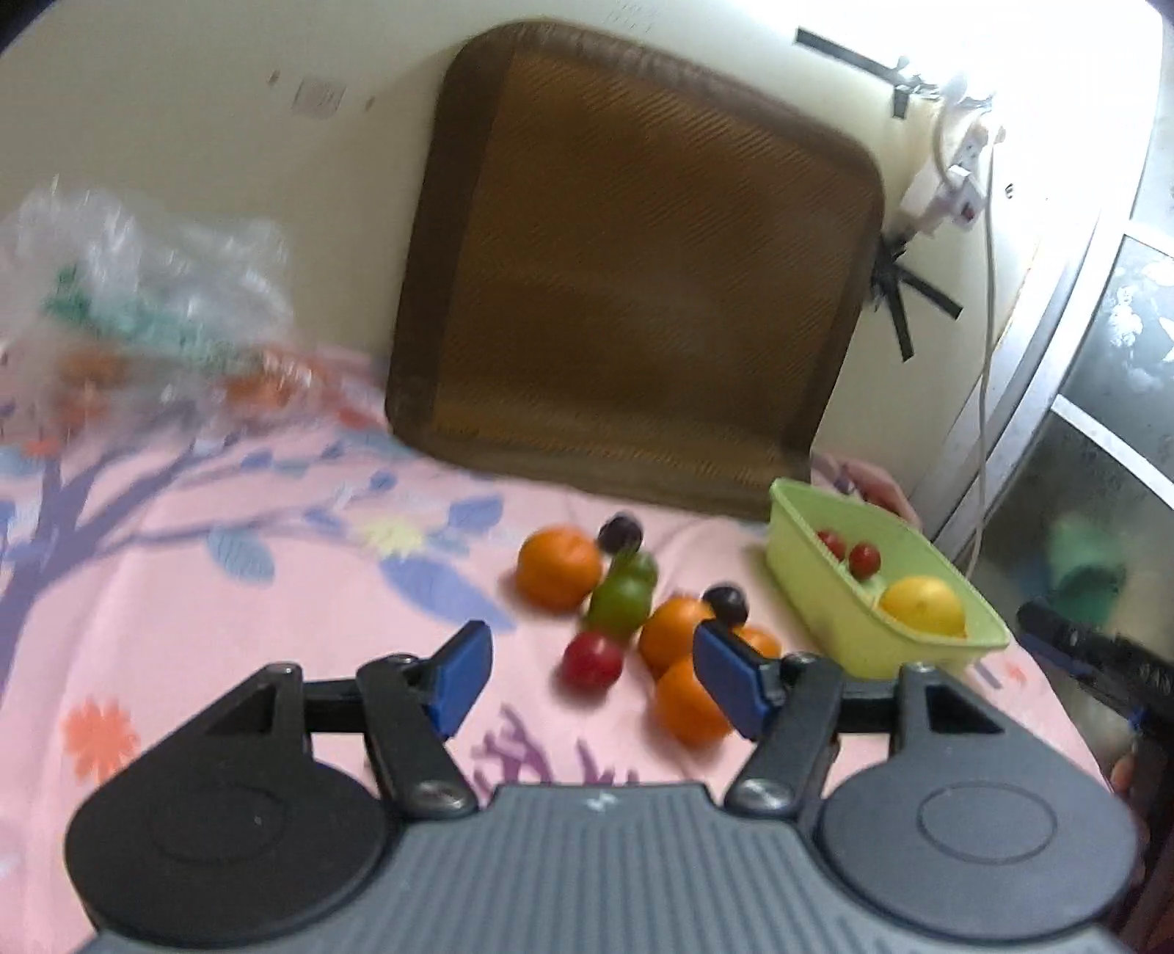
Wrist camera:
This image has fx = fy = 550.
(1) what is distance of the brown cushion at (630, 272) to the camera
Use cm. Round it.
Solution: 38 cm
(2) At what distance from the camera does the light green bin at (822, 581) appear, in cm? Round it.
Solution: 31 cm
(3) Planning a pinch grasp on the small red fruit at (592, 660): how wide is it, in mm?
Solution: 25 mm
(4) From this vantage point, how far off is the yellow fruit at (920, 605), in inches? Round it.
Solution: 12 in
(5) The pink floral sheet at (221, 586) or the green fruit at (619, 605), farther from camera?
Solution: the green fruit
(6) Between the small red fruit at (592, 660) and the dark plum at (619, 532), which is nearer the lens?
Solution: the small red fruit
